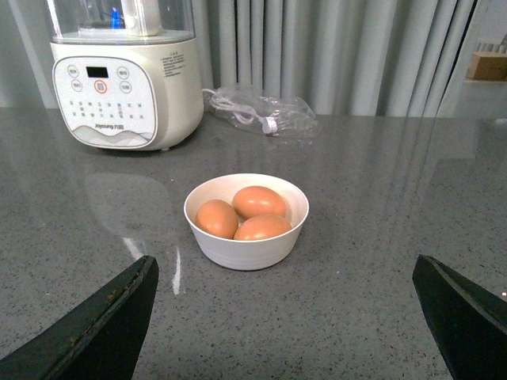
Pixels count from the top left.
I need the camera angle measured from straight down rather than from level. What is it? 60°
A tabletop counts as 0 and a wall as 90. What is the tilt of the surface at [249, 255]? 75°
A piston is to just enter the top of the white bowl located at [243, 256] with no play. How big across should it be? 109 mm
